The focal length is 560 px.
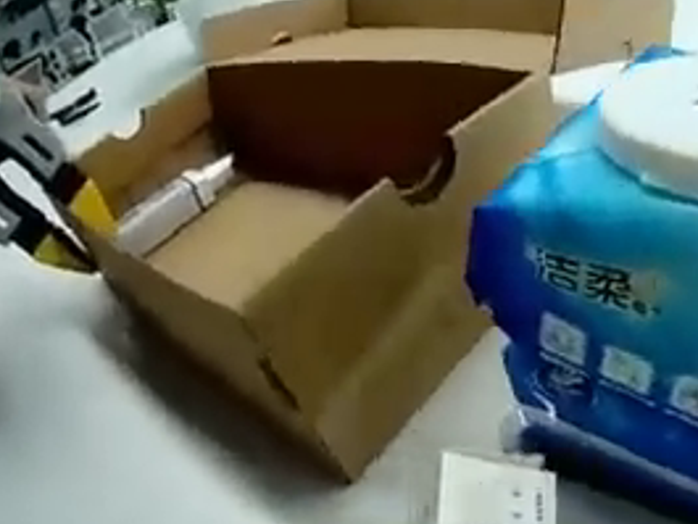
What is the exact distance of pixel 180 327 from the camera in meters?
0.233

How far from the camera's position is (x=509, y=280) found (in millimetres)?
126

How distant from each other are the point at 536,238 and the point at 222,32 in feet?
1.283

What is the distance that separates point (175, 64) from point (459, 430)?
3.193ft

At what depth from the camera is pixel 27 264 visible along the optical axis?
498 mm

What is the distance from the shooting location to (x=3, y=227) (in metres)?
0.320

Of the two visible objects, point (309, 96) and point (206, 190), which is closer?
point (309, 96)

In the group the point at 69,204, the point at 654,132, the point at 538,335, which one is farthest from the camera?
the point at 69,204

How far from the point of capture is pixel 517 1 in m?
0.364

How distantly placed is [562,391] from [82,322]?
33.6 centimetres

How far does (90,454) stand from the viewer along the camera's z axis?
26.0 centimetres

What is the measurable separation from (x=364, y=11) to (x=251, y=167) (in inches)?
6.96

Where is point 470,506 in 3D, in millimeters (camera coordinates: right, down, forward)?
(23, 48, 99)

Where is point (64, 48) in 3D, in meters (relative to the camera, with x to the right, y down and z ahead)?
(-3.342, -2.474, 5.432)

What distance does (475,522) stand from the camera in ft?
0.315

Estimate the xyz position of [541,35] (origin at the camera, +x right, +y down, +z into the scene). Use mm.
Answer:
(129, -166, 356)

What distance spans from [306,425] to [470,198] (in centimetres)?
9.7

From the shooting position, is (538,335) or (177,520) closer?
(538,335)

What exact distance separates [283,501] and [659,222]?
0.563 feet

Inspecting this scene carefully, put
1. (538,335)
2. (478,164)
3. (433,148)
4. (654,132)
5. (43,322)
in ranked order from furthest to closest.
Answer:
(43,322), (433,148), (478,164), (538,335), (654,132)

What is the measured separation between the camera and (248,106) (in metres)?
0.392

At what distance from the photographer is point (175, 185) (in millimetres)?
395

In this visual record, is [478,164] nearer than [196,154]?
Yes
